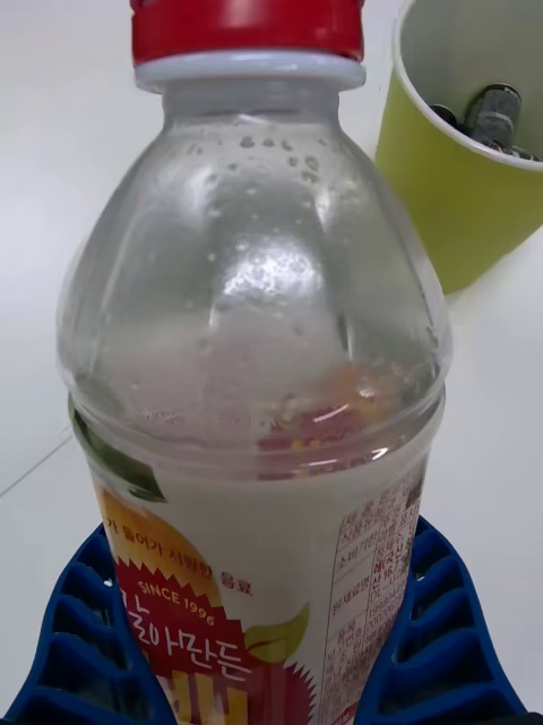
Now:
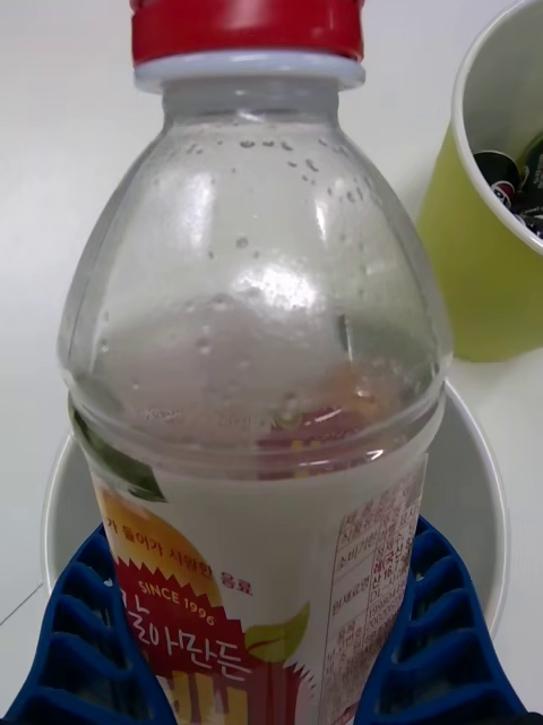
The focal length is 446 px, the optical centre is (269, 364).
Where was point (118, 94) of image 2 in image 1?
[123, 64]
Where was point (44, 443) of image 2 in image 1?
[41, 346]
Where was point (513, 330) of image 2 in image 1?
[448, 239]
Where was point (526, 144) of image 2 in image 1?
[464, 101]
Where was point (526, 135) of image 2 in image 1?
[463, 92]
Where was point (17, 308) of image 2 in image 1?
[22, 233]
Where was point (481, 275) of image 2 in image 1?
[417, 179]
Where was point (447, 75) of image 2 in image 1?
hidden
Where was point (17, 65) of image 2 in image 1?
[33, 34]
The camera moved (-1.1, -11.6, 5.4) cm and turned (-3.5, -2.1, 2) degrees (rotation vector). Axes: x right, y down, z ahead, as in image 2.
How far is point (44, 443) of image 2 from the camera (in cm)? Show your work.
Same point in image 1: (41, 346)
Lens distortion: small
Corrected for the turn = (41, 346) rotated by (3.5, 2.1, -2) degrees = (59, 327)
Parallax in y = 327 - 443 = -116 px
Pixels from centre = 327 - 364 = -37 px
Depth = (focal length * move down - pixels from centre * move ahead) / parallax = (446 * (-11.6) - (-37) * 5.4) / (-116) = (-5173.6 - (-199.8)) / (-116) = -4973.8 / (-116) = 42.9 cm
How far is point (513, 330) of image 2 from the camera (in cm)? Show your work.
Same point in image 1: (448, 239)
Lens distortion: small
Corrected for the turn = (448, 239) rotated by (3.5, 2.1, -2) degrees = (466, 200)
Parallax in y = 200 - 330 = -130 px
Pixels from centre = 200 - 364 = -164 px
Depth = (focal length * move down - pixels from centre * move ahead) / parallax = (446 * (-11.6) - (-164) * 5.4) / (-130) = (-5173.6 - (-885.6)) / (-130) = -4288 / (-130) = 33.0 cm
